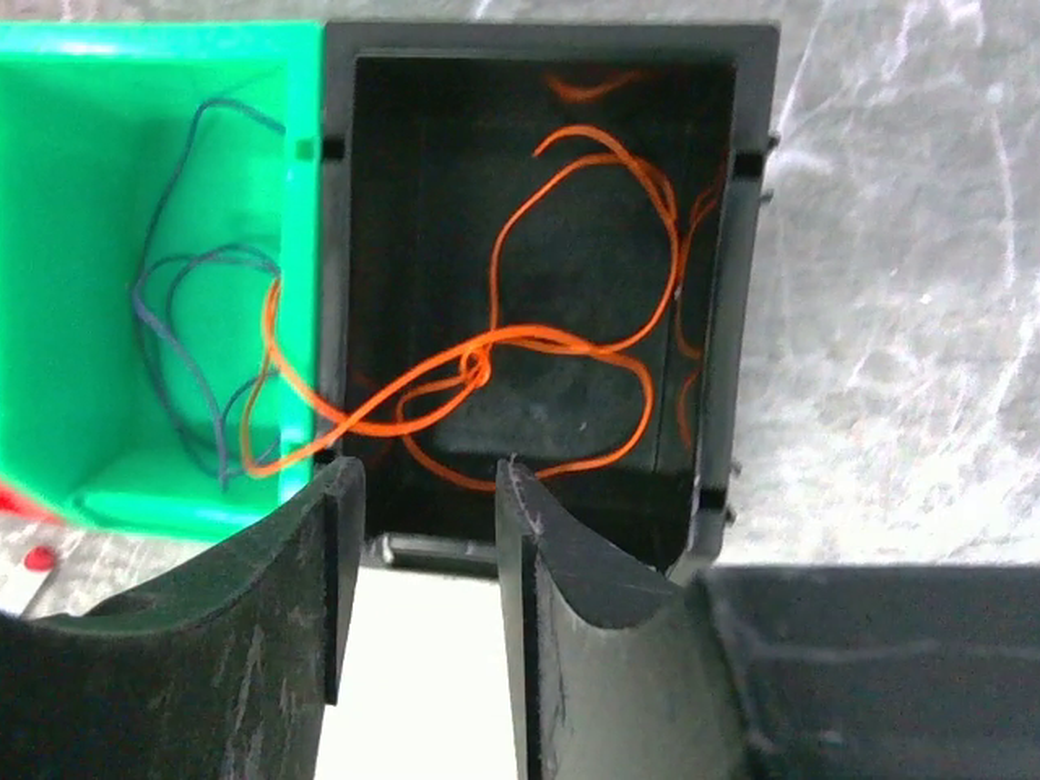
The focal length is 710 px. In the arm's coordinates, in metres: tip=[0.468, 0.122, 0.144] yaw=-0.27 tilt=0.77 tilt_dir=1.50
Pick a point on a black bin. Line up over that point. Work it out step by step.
Black bin: at (446, 93)
Going straight down, the gripper lands at: (507, 394)
Gap right in the image ~ -0.015 m
Gap up in the image ~ 0.104 m
Image right, in the arm's axes = (cos(yaw), sin(yaw)) = (cos(-0.27), sin(-0.27)) = (0.964, -0.267)
Image up, in the arm's axes = (-sin(yaw), cos(yaw)) = (0.267, 0.964)
Move = gap right * image right + gap up * image up = -0.015 * (0.964, -0.267) + 0.104 * (0.267, 0.964) = (0.013, 0.104) m
Target = tip + move = (0.468, 0.122) + (0.013, 0.104) = (0.481, 0.226) m
Length of the move = sqrt(0.013**2 + 0.104**2) = 0.105 m
Lined up before the move (within 0.02 m)? 0.105 >= 0.02, so no
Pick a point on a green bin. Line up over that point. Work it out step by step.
Green bin: at (82, 96)
Going straight down, the gripper lands at: (507, 394)
Gap right in the image ~ -0.148 m
Gap up in the image ~ 0.110 m
Image right, in the arm's axes = (cos(yaw), sin(yaw)) = (cos(-0.27), sin(-0.27)) = (0.964, -0.267)
Image up, in the arm's axes = (-sin(yaw), cos(yaw)) = (0.267, 0.964)
Move = gap right * image right + gap up * image up = -0.148 * (0.964, -0.267) + 0.110 * (0.267, 0.964) = (-0.113, 0.146) m
Target = tip + move = (0.468, 0.122) + (-0.113, 0.146) = (0.355, 0.268) m
Length of the move = sqrt((-0.113)**2 + 0.146**2) = 0.185 m
Lined up before the move (within 0.02 m)? 0.185 >= 0.02, so no
